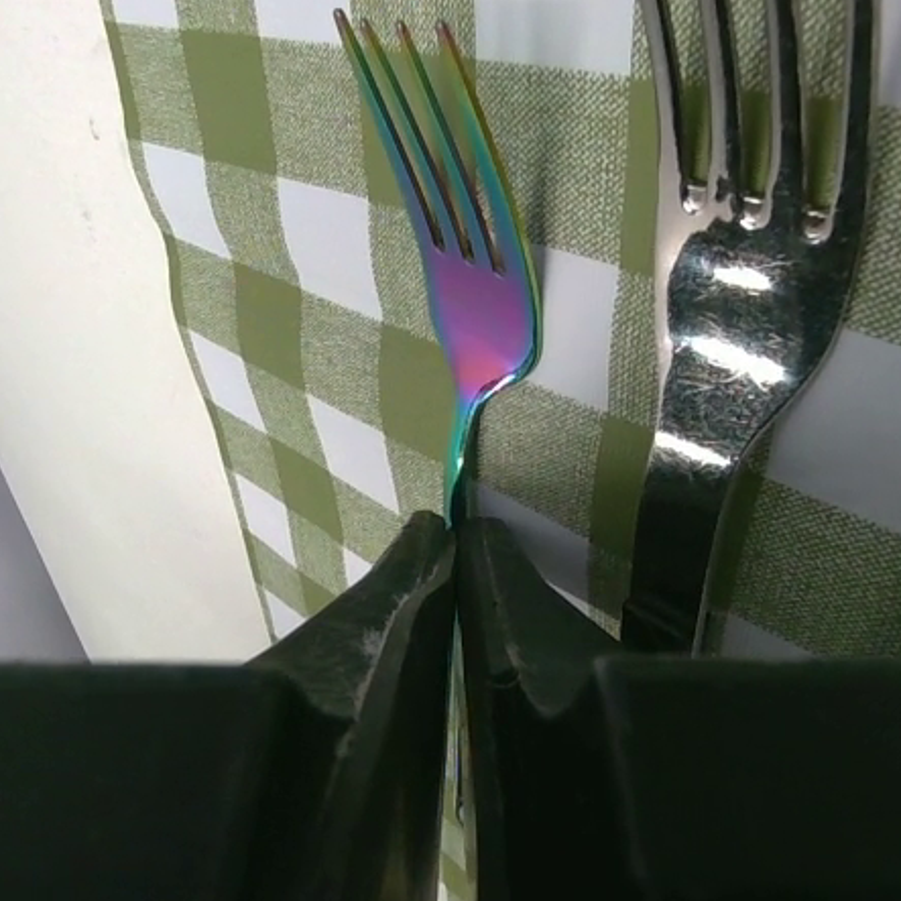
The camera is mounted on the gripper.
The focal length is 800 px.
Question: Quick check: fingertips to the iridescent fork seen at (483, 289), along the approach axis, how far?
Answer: 1.3 centimetres.

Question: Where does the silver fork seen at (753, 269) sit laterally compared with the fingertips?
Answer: 3.5 centimetres to the right, more or less.

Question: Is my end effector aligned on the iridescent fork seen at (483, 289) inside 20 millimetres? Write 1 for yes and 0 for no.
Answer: 0

